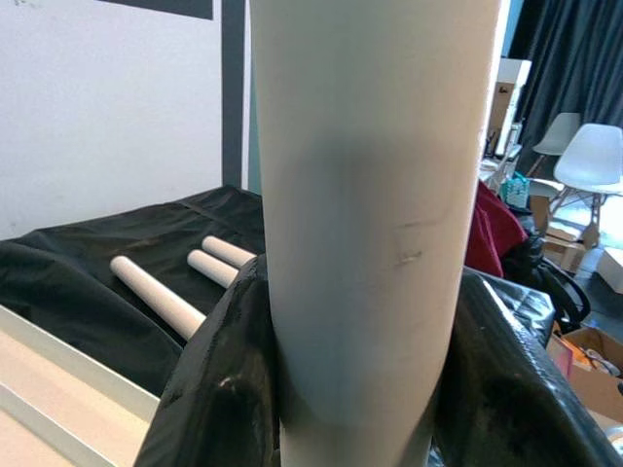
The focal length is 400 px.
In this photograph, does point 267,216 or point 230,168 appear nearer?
point 267,216

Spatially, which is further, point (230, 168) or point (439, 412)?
point (230, 168)

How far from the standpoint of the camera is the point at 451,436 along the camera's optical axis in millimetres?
65

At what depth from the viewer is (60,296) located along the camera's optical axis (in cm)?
40.6

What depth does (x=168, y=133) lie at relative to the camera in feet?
2.468

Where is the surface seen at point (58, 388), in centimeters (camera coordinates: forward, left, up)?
(29.0, 18.9, -11.4)

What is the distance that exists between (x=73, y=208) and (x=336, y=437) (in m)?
0.682

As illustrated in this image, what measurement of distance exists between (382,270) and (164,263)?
498 mm

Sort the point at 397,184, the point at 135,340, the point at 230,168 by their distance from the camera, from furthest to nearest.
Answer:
the point at 230,168
the point at 135,340
the point at 397,184

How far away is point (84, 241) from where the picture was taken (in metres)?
0.513

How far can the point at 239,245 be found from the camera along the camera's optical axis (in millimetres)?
582

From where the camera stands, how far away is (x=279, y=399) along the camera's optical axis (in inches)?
2.75

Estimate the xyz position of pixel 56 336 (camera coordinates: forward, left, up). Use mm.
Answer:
(361, 237, -94)

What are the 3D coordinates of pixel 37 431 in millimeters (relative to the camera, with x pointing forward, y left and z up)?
(261, 183, -131)

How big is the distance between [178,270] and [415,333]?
1.563 ft

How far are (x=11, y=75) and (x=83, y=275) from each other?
0.300m

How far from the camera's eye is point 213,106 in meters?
0.830

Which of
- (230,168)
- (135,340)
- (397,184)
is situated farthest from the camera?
(230,168)

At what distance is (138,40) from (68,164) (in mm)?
236

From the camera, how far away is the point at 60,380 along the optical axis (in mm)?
297

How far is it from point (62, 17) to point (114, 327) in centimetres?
45.4

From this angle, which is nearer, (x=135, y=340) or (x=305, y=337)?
(x=305, y=337)

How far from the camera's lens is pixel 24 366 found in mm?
307
